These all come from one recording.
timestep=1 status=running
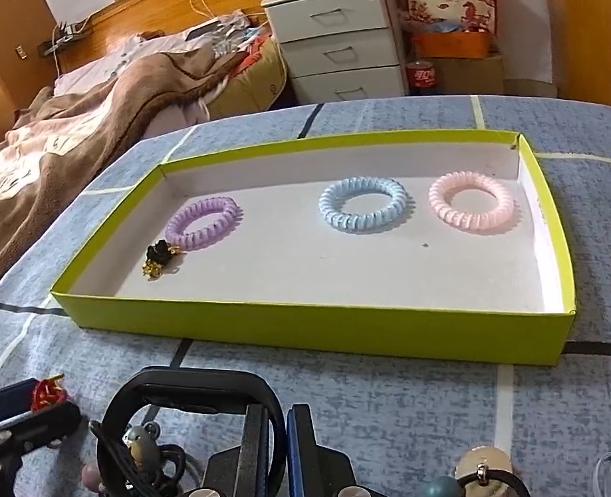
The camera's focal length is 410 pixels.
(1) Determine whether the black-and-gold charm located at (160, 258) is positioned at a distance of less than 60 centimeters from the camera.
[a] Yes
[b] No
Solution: a
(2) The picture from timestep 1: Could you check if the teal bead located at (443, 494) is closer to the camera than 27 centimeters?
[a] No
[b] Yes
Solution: b
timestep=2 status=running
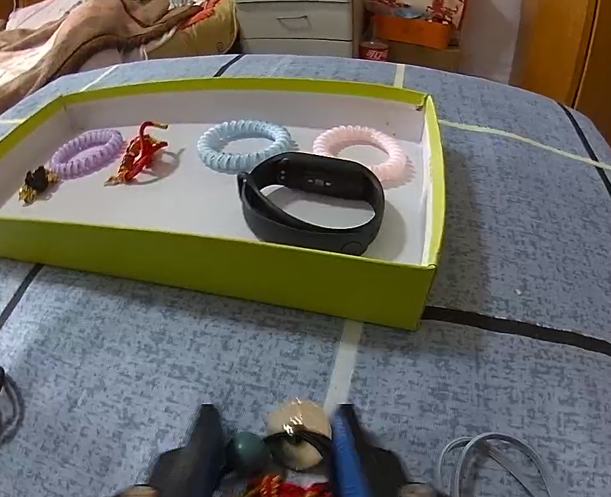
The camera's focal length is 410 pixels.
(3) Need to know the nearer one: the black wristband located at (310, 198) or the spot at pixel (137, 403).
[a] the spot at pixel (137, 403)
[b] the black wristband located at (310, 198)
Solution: a
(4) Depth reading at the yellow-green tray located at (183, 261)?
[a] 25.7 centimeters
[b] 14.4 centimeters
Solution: b
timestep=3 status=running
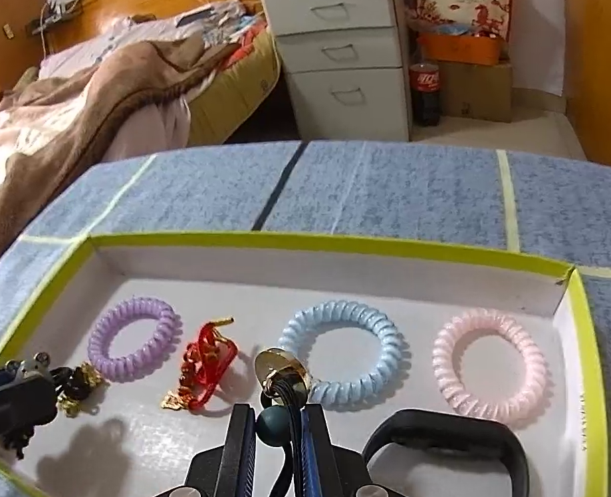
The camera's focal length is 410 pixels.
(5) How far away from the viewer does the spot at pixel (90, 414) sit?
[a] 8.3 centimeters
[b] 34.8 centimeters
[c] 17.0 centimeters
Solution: c
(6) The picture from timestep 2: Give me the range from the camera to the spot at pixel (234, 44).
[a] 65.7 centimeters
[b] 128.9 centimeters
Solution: b
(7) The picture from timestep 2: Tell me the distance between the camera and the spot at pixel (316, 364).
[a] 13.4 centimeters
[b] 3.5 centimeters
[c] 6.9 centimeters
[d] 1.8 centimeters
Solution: a
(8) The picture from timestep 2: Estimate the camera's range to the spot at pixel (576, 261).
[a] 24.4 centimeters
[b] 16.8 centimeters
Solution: b
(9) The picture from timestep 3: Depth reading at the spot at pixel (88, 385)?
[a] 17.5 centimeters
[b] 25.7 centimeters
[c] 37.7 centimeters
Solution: a
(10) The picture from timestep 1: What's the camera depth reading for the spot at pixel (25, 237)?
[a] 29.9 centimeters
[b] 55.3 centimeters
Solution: b
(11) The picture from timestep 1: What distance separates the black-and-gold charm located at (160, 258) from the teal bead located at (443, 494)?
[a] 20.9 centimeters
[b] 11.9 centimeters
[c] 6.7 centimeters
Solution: a
